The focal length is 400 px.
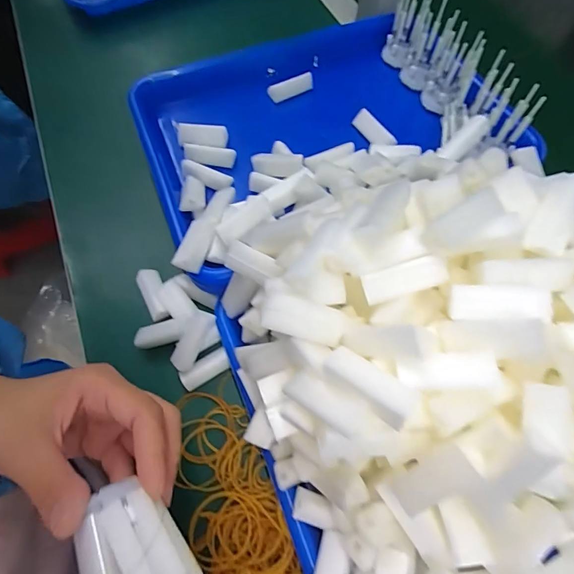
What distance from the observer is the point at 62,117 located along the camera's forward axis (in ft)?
2.766

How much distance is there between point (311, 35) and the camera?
1.383 ft

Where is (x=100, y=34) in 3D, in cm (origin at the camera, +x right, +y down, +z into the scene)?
(-32.2, -43.7, 67.1)

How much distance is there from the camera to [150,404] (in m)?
0.217

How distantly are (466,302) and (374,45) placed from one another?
0.360 meters

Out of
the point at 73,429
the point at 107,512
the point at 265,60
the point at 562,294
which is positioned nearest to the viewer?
the point at 107,512

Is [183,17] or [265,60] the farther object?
[183,17]

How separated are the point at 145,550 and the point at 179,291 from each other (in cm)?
19.5

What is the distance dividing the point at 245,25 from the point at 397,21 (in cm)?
33.7

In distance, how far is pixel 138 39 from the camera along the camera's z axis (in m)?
0.640

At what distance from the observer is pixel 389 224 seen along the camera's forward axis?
219 mm

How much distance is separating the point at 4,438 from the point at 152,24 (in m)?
0.639

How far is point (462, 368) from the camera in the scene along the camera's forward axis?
19.1cm

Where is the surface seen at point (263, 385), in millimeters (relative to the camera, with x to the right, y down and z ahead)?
(-14, 59, 238)

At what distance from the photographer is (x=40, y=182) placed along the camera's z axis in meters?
0.875

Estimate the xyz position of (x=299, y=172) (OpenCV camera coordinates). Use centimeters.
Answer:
(1.0, -9.6, 33.0)

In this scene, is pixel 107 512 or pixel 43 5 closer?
pixel 107 512

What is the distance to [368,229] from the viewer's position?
0.214 metres

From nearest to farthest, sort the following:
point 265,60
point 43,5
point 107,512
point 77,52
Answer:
point 107,512 < point 265,60 < point 43,5 < point 77,52

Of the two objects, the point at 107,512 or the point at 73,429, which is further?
the point at 73,429

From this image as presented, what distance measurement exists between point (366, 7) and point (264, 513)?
57.4 cm

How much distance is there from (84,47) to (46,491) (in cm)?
77.8

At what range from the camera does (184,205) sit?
32.5cm
